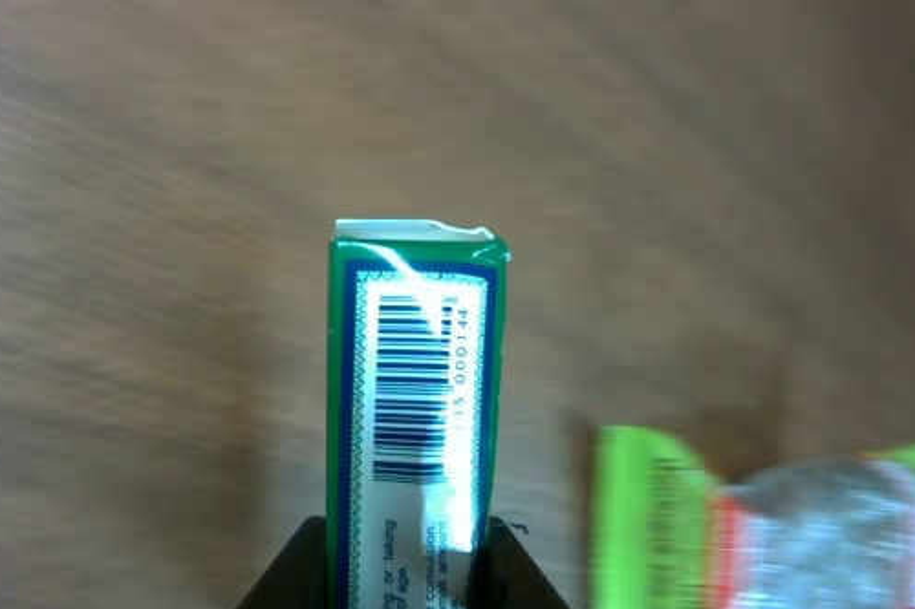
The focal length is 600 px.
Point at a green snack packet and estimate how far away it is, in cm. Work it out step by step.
Position in the image: (418, 271)
Opposite edges: (328, 437), (494, 440)
Apparent span = √((494 − 328)² + (440 − 437)²) = 166 px
Real span ≈ 2.2 cm
Distance from the camera = focal length × real span ÷ apparent span = 600 × 2.2 ÷ 166 = 8.0 cm
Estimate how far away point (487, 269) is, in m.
0.074
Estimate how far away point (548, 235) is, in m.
0.178
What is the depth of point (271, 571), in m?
0.073
